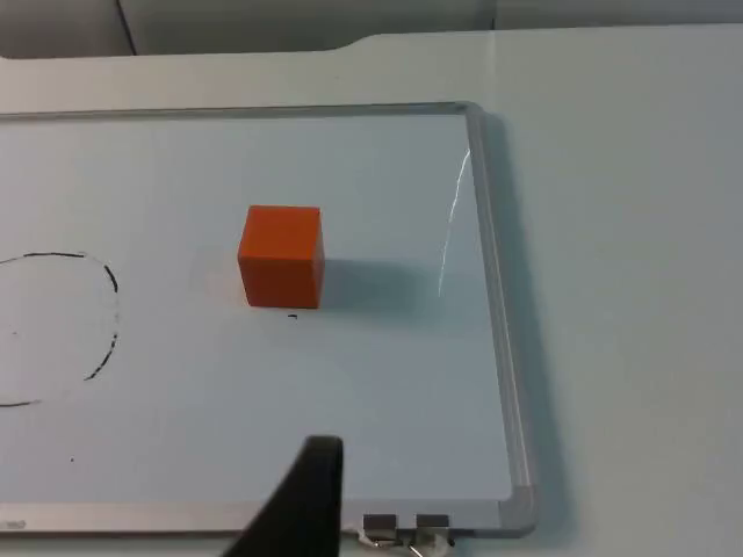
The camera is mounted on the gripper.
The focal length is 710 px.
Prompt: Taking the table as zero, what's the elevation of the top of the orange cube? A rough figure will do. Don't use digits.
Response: Sixty-three millimetres

